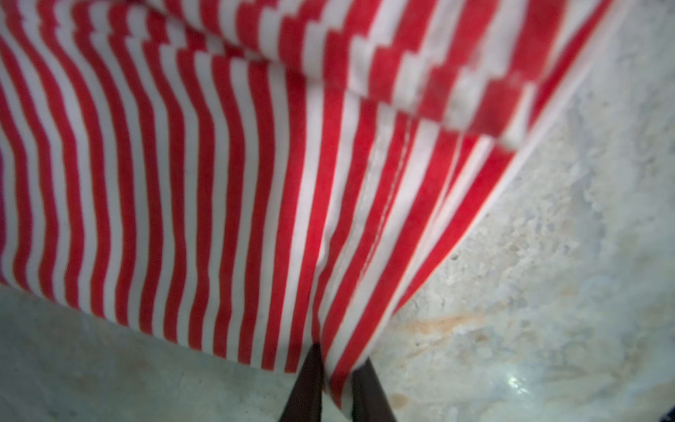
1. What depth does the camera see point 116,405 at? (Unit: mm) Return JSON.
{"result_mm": 125}
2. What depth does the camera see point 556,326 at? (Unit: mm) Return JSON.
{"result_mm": 84}
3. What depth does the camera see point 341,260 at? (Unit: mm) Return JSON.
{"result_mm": 76}
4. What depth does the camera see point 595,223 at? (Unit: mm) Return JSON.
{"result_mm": 72}
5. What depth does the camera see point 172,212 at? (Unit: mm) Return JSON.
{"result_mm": 82}
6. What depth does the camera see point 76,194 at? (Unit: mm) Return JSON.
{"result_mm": 81}
